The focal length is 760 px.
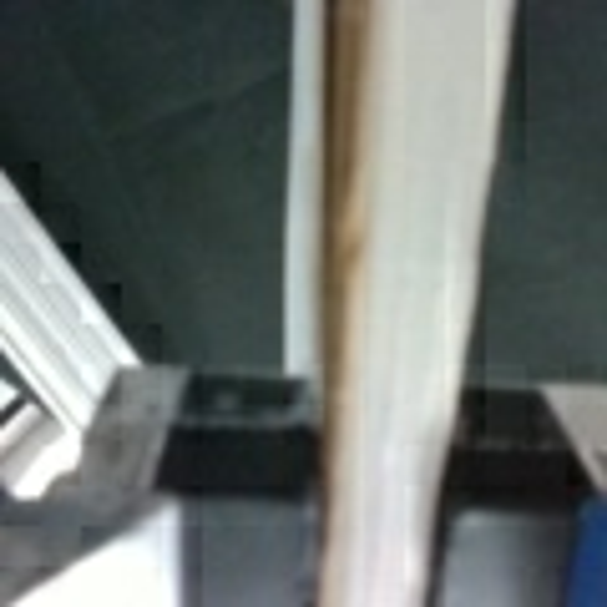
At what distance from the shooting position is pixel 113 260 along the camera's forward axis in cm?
68.0

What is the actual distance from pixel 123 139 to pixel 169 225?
0.076 m

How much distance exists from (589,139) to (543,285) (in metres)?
0.111

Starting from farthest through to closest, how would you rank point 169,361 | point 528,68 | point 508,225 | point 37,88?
1. point 169,361
2. point 37,88
3. point 508,225
4. point 528,68

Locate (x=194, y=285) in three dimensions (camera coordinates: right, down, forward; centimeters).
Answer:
(-11.5, -3.6, 65.9)

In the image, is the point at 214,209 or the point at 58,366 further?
the point at 214,209

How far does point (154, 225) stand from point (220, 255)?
0.199ft

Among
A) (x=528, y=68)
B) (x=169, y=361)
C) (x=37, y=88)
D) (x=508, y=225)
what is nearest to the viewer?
(x=528, y=68)

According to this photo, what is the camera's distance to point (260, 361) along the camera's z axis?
691 mm

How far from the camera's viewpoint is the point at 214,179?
57.0 cm

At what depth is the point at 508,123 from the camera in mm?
448

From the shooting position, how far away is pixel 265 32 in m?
0.473

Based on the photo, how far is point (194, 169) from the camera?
57.2 cm

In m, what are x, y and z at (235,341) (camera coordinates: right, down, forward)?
(-0.084, 0.012, 0.687)

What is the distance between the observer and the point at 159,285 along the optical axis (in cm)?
67.7

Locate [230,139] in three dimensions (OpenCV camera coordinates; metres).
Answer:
(-0.069, -0.133, 0.539)

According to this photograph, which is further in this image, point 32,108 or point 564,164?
point 32,108

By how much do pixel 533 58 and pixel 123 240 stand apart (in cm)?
38.0

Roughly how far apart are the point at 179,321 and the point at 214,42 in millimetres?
278

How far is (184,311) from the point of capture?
2.251 feet

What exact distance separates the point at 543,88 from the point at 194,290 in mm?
347

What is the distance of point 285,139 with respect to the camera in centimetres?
52.1
